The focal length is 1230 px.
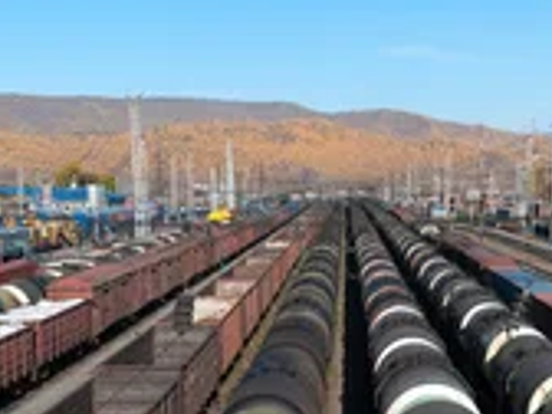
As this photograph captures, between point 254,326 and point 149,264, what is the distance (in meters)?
13.7

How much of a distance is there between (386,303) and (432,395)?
1668 cm

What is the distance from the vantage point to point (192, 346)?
32377mm

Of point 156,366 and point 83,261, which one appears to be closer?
point 156,366

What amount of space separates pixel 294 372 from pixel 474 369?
37.8 ft

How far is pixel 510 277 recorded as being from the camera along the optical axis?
52.5 metres

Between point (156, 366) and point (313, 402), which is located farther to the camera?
point (156, 366)

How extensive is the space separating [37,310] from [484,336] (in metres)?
18.7

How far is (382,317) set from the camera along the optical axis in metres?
34.7

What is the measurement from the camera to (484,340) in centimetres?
3170

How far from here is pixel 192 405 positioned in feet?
101

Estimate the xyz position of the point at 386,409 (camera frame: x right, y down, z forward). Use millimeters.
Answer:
(2067, 3785, 22727)

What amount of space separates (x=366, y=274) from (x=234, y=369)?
37.7ft

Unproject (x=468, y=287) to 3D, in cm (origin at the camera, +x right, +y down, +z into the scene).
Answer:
(680, 284, 4287)

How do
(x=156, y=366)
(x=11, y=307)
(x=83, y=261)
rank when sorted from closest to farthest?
1. (x=156, y=366)
2. (x=11, y=307)
3. (x=83, y=261)

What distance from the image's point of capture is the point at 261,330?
5535 cm

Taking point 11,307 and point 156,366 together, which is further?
point 11,307

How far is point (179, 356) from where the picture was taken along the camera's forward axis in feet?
102

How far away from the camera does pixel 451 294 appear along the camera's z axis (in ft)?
140

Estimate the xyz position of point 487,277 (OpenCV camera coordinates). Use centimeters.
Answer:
(1013, 337, 5788)

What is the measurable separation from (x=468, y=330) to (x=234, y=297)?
40.1 ft

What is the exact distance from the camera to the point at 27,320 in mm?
41061

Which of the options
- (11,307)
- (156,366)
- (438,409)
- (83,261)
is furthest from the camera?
(83,261)
